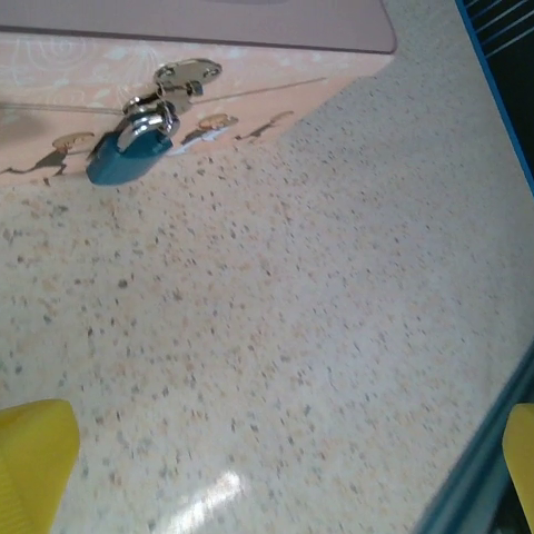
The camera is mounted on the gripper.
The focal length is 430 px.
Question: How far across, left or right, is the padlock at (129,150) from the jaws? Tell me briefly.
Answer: I'd say 5.5 cm left.

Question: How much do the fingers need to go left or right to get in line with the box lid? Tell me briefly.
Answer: Best guess: 1.2 cm right.

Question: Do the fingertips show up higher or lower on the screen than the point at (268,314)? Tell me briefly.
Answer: The fingertips are lower in the shot.

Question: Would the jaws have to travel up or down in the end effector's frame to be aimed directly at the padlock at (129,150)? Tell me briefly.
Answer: Shift up.

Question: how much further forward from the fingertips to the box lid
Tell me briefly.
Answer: Roughly 11.6 cm ahead of the tips.

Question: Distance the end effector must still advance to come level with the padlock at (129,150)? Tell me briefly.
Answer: About 8.0 cm along the axis.

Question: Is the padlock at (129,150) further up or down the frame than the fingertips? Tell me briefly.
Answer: The padlock at (129,150) is further up in the frame.

